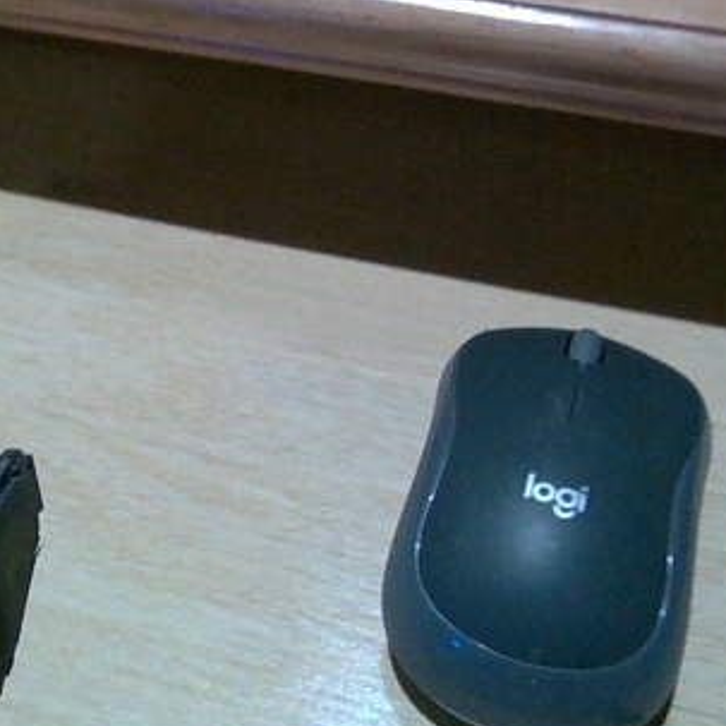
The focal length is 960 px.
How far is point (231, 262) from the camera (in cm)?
27.2
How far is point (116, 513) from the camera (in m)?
0.215
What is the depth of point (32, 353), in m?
0.250
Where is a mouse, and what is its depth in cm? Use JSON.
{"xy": [545, 537], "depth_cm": 17.3}
